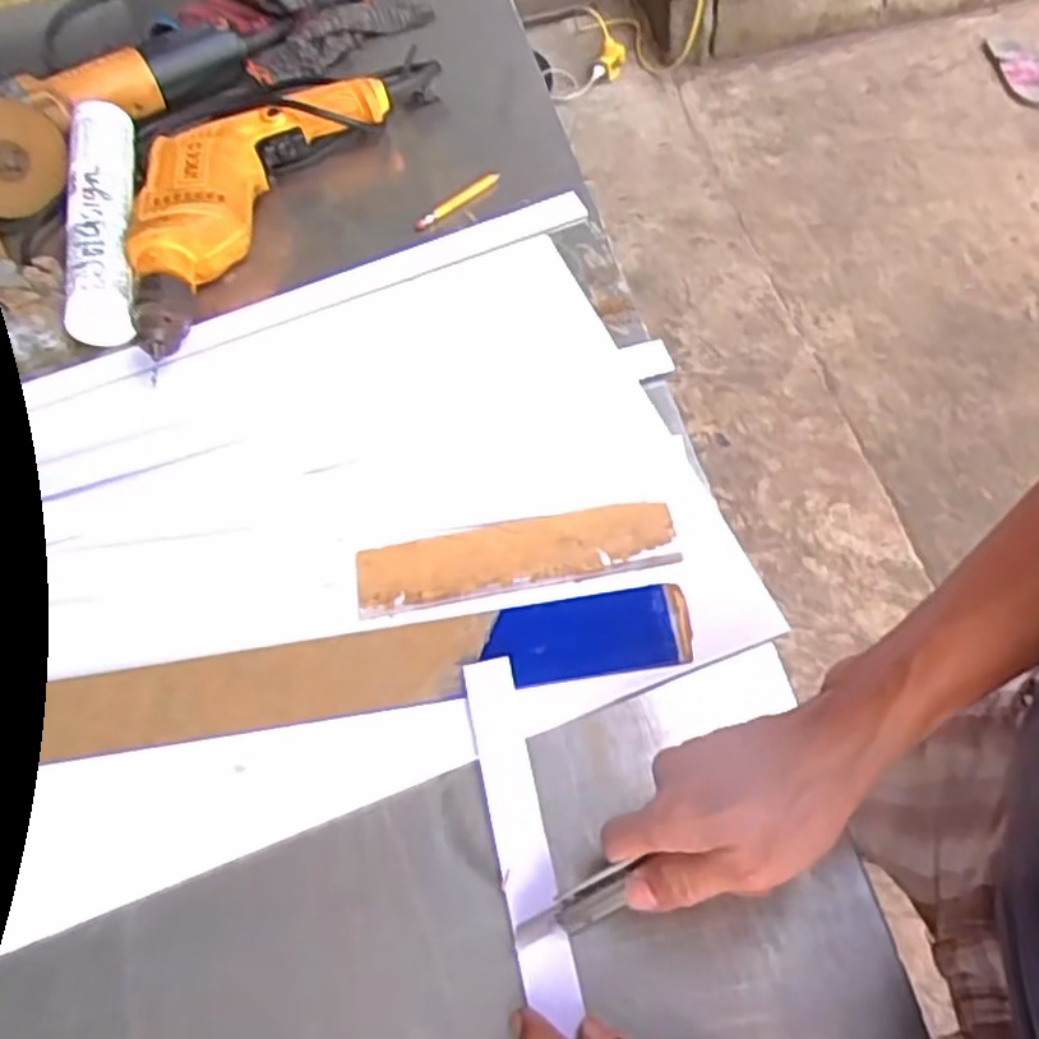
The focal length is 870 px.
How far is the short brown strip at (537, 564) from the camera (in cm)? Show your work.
Opposite edges: (355, 585), (673, 526)
Real size ≈ 20.2 cm
Size in the image = √((673 - 355)² + (585 - 526)²) = 323 px
Distance from the camera = focal length · real size / size in the image = 870 · 20.2 / 323 = 54.4 cm
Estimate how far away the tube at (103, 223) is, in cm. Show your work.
Opposite edges: (100, 100), (98, 348)
Real size ≈ 19.6 cm
Size in the image = √((100 - 98)² + (348 - 100)²) = 248 px
Distance from the camera = focal length · real size / size in the image = 870 · 19.6 / 248 = 68.8 cm
